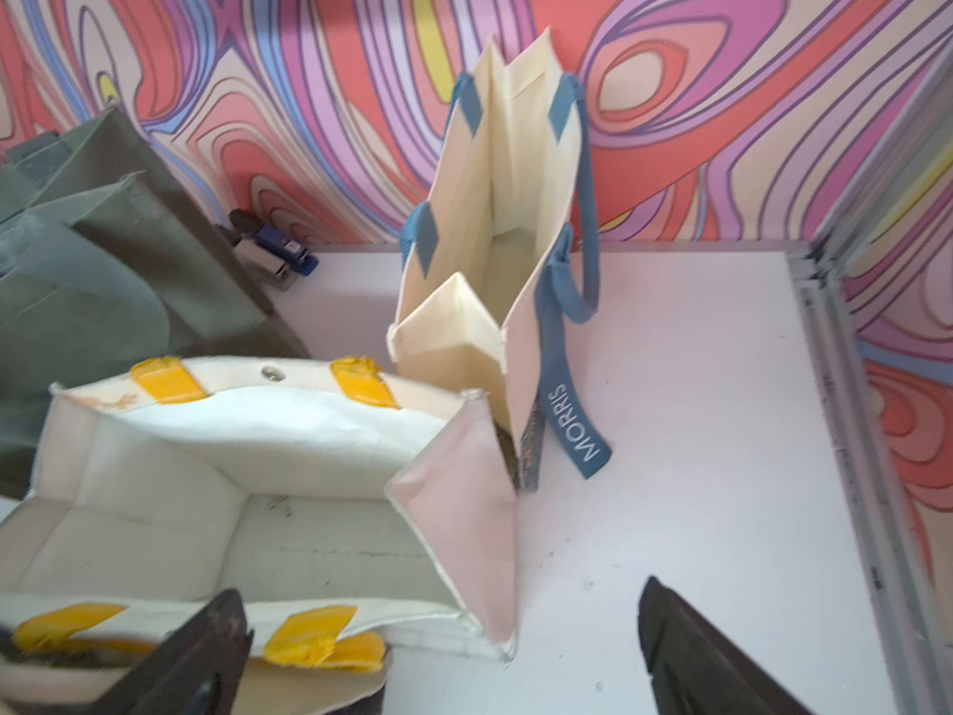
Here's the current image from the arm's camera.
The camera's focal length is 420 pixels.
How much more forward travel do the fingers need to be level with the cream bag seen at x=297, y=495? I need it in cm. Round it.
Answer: 30 centimeters
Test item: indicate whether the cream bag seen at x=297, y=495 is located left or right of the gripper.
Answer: left
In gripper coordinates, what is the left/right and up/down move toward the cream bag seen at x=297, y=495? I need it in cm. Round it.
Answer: left by 18 centimeters / down by 24 centimeters
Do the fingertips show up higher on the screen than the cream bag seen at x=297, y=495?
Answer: no
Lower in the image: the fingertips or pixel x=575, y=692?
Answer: pixel x=575, y=692
